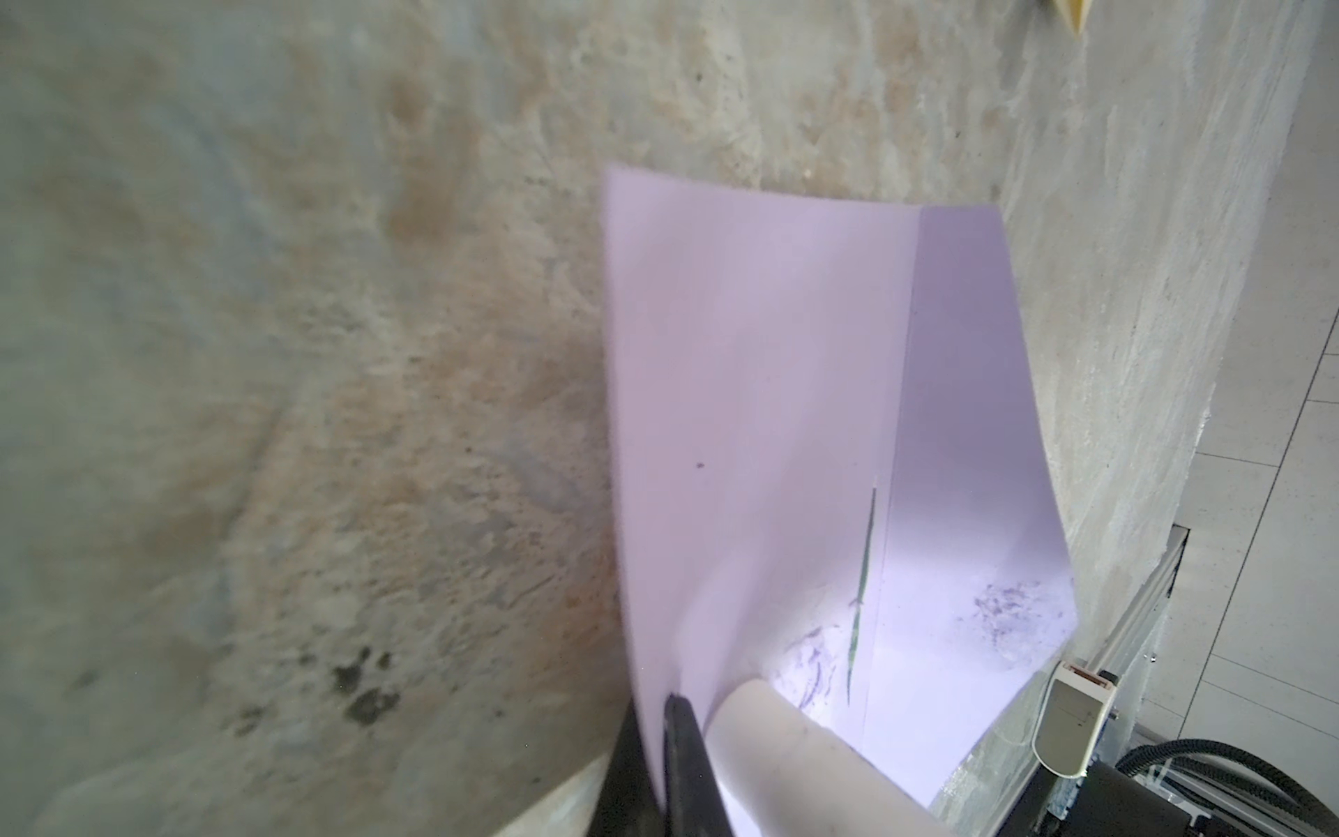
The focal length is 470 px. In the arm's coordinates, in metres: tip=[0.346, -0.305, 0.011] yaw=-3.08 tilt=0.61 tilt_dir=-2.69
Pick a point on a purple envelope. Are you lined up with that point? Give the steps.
Purple envelope: at (844, 556)
Going straight down, the gripper lands at: (634, 706)
Error right in the picture ≈ 0.062 m
Error up in the picture ≈ 0.016 m
Picture right, in the arm's axes = (cos(yaw), sin(yaw)) = (cos(-3.08), sin(-3.08)) = (-0.998, -0.062)
Picture up, in the arm's axes = (-sin(yaw), cos(yaw)) = (0.062, -0.998)
Move = error right * picture right + error up * picture up = 0.062 * (-0.998, -0.062) + 0.016 * (0.062, -0.998) = (-0.061, -0.020) m
Goal = tip + move = (0.346, -0.305) + (-0.061, -0.020) = (0.285, -0.325) m
Distance to move = sqrt((-0.061)^2 + (-0.020)^2) = 0.064 m
Lined up (within 0.02 m)? 0.064 >= 0.02, so no
